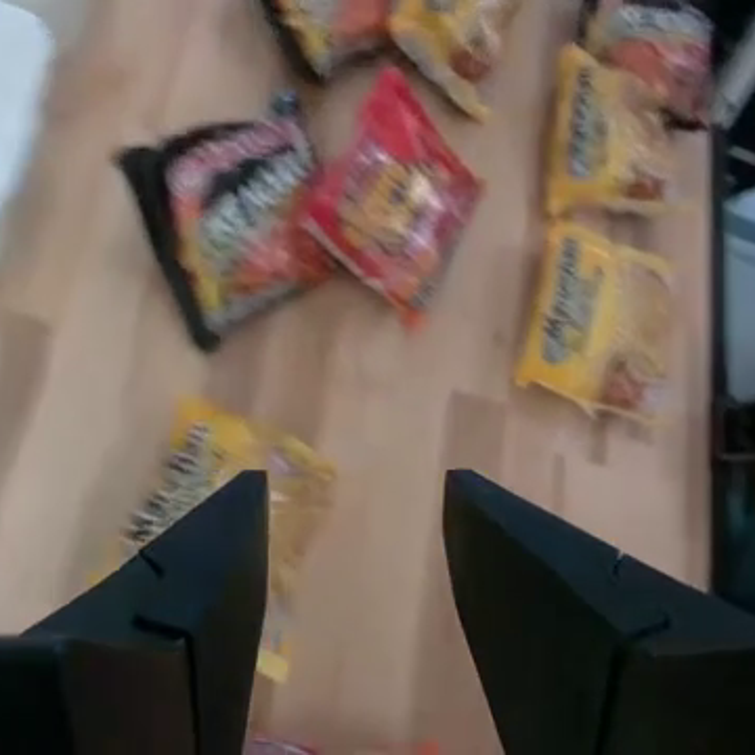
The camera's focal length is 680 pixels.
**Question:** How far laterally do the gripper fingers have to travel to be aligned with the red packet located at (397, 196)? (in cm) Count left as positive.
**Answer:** -5.7

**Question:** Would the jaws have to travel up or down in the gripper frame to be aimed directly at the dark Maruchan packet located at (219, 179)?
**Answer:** up

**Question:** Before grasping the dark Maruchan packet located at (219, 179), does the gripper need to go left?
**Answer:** yes

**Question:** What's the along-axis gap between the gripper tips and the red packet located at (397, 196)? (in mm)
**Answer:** 366

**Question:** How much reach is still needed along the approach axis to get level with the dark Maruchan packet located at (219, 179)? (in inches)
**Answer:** 13.0

